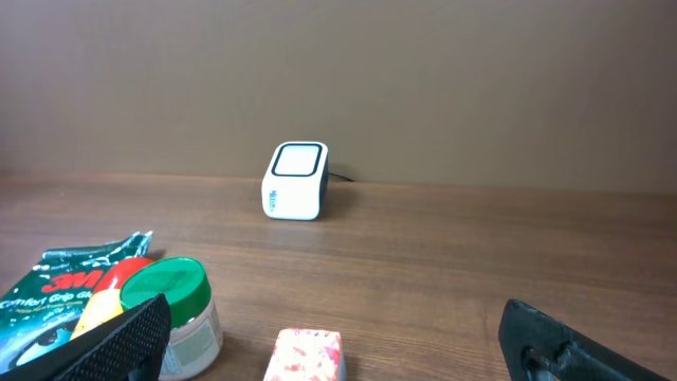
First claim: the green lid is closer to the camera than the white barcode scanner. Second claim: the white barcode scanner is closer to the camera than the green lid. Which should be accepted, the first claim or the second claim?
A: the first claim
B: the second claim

A: the first claim

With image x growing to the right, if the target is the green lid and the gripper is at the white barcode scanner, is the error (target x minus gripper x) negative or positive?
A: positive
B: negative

B: negative

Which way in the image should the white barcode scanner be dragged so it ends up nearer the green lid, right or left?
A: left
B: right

A: left

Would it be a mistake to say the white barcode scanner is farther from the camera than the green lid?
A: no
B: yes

A: no

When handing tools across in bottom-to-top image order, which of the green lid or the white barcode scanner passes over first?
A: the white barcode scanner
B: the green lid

B: the green lid

